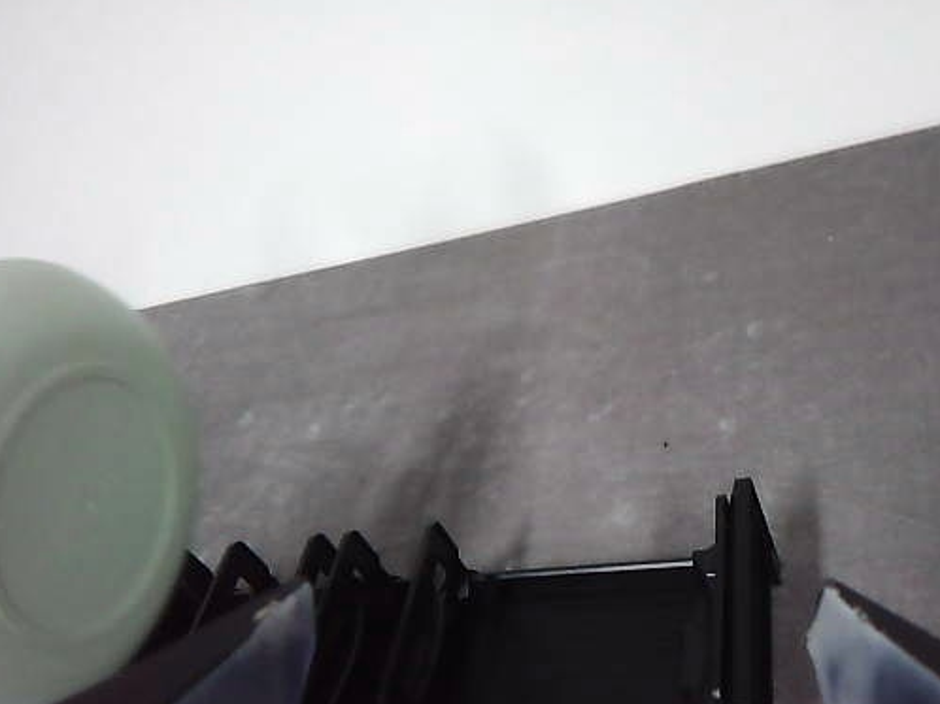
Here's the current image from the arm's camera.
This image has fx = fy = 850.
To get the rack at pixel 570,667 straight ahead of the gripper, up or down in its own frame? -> Down.
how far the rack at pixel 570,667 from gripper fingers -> 13.1 inches.
